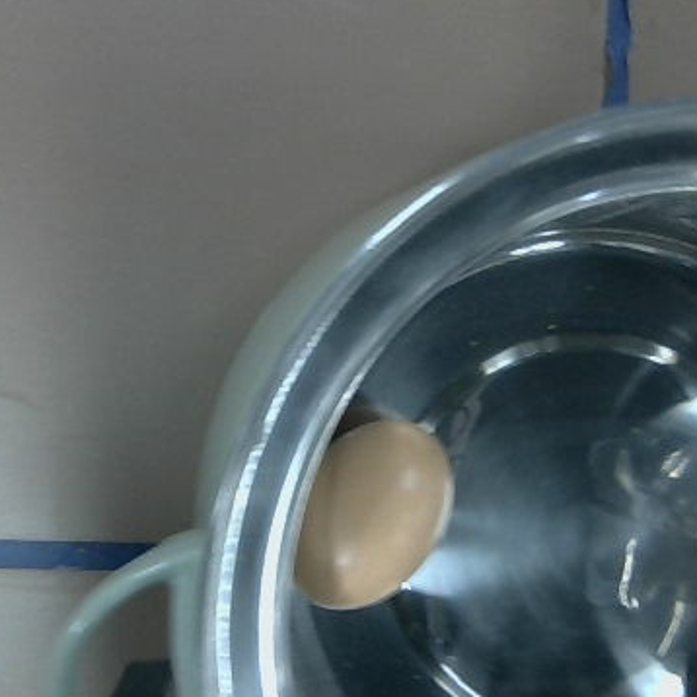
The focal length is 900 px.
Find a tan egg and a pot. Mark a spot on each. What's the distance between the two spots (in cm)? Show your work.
Tan egg: pixel (380, 495), depth ≈ 25.1 cm
Pot: pixel (674, 326), depth ≈ 29.1 cm
Gap in the image plane ≈ 10.8 cm
Depth gap = 29.1 - 25.1 = 4.0 cm
Total distance = sqrt(gap in the image plane^2 + depth gap^2) = sqrt(10.8^2 + 4.0^2) = 11.5 cm
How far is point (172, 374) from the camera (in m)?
0.316
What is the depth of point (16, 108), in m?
0.306
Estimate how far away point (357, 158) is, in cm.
31.9
